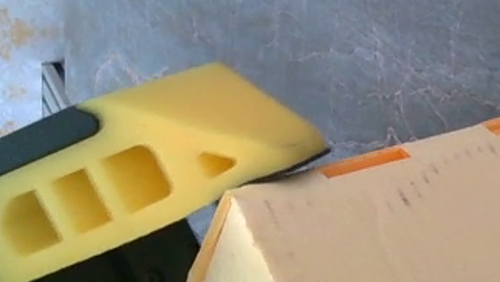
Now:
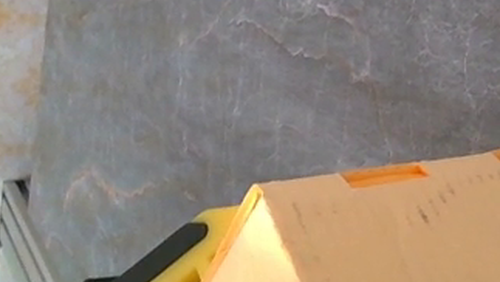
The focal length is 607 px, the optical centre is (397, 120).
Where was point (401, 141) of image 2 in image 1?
[387, 30]
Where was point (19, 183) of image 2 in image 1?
[56, 65]
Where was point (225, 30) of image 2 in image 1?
out of view
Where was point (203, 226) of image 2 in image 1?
moved
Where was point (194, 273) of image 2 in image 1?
moved
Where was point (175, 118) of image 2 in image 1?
[185, 4]
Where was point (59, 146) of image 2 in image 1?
[86, 30]
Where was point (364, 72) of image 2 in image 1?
out of view
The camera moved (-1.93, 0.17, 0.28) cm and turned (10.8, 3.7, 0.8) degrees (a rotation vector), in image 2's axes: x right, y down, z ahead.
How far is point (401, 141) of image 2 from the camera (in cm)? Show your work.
Match in image 1: (387, 30)
Lens distortion: small
With the camera's turn undone = (387, 30) rotated by (-10.8, -3.7, -0.8) degrees = (347, 145)
Disparity in x = 347 - 401 = -54 px
Pixels from centre = 347 - 397 = -50 px
Depth = (focal length * move right - pixels from centre * move ahead) / disparity = (607 * (-1.93) - (-50) * 0.28) / (-54) = (-1171.51 - (-14)) / (-54) = -1157.51 / (-54) = 21.4 cm
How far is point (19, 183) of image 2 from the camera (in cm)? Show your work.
Match in image 1: (56, 65)
Lens distortion: too large to triangulate
Estimated depth: about 63.3 cm
